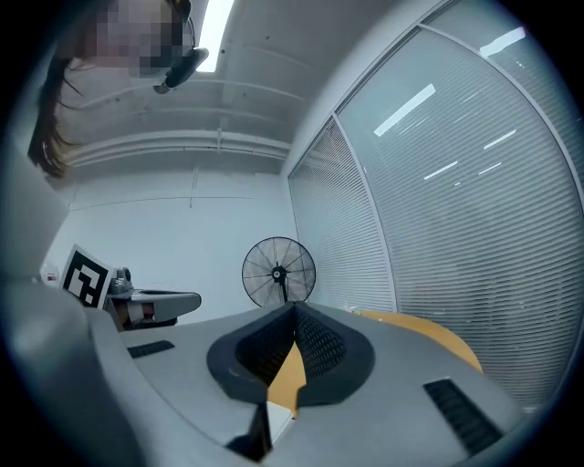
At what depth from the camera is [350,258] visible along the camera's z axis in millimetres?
1043

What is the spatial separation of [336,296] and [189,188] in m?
2.282

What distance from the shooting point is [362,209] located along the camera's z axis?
3.044 feet

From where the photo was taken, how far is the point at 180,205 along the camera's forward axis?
151.2 centimetres

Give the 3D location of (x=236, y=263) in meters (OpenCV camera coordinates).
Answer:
(-0.724, 0.368, 1.629)

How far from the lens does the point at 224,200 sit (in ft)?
5.859

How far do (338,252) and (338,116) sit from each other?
1.258 meters

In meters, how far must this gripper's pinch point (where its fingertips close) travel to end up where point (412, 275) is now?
0.865

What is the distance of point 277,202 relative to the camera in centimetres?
208.2

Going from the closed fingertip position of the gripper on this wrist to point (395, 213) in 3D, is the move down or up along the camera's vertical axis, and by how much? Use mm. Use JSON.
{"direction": "up", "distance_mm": 172}

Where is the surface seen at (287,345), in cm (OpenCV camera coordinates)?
(-0.5, 8.4, 8.7)

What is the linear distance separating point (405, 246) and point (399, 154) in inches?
21.66

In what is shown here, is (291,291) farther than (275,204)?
No

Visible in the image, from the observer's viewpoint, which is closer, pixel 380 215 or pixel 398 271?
pixel 398 271

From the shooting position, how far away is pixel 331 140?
114.4 cm

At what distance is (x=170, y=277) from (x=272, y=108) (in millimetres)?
2825

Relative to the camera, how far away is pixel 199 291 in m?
1.367

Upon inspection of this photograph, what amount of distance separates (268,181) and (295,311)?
229.0 centimetres

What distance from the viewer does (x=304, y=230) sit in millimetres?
1661

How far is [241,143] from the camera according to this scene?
65.22 inches

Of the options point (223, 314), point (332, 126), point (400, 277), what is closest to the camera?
point (400, 277)

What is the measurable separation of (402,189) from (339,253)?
0.694 meters

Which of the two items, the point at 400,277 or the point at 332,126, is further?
the point at 332,126

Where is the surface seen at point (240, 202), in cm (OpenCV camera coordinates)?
(-77.5, -45.5, 186.7)

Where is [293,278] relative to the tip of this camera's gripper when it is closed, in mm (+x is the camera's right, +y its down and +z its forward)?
(-7, 419, 1298)

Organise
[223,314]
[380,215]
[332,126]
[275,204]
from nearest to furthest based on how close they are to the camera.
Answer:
[380,215]
[332,126]
[223,314]
[275,204]

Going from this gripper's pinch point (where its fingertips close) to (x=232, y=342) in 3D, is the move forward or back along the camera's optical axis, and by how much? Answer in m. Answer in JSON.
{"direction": "back", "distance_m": 0.055}
